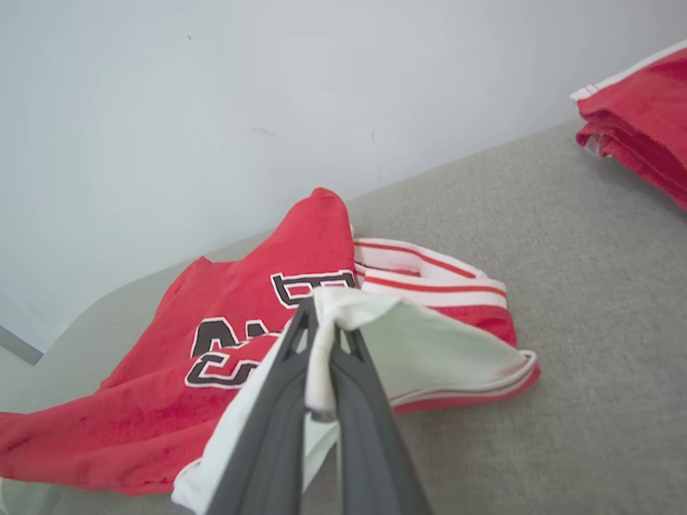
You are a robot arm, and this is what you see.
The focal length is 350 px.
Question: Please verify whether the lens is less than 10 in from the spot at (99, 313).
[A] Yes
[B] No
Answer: [B]

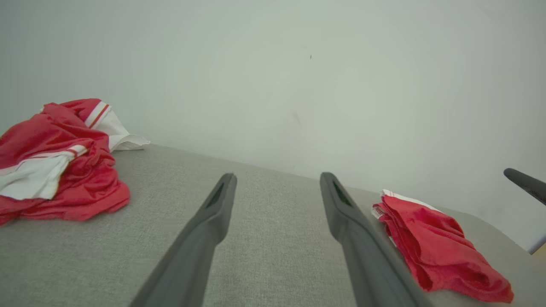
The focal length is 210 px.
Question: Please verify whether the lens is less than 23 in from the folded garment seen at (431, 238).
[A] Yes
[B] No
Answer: [A]

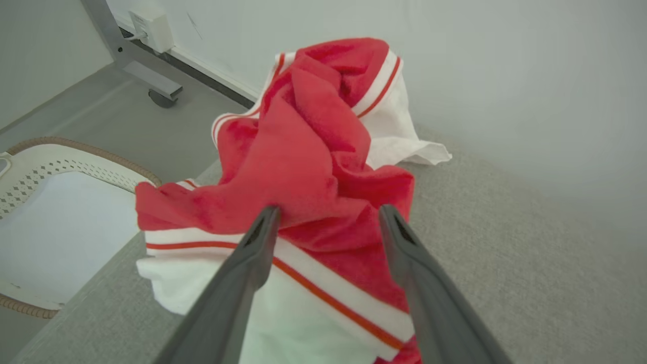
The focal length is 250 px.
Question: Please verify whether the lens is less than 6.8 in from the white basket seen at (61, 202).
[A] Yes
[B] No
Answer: [B]

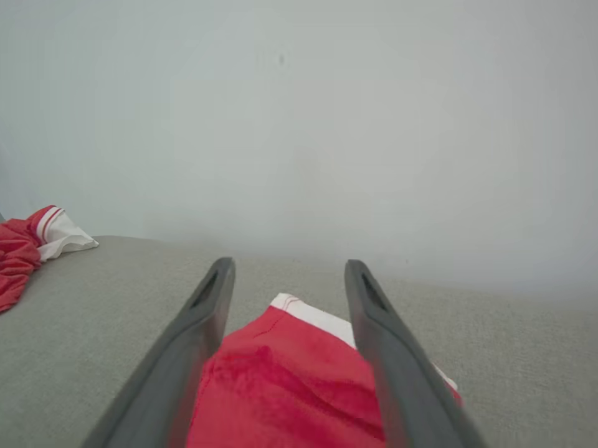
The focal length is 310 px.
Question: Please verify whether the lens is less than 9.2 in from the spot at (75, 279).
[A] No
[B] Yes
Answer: [A]

